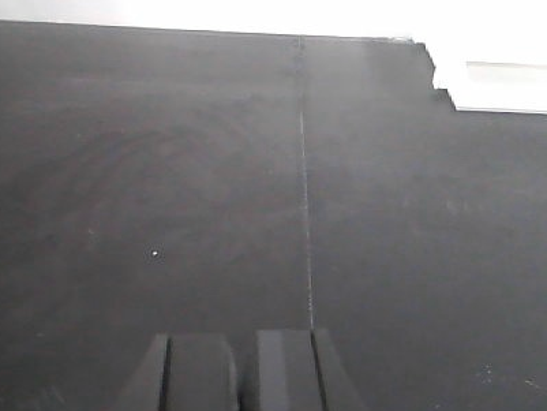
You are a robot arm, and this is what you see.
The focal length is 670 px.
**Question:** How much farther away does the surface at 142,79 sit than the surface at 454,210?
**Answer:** approx. 17.9 centimeters

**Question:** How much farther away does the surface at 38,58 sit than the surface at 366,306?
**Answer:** approx. 30.6 centimeters

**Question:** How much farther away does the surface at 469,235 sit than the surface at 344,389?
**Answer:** approx. 34.8 centimeters

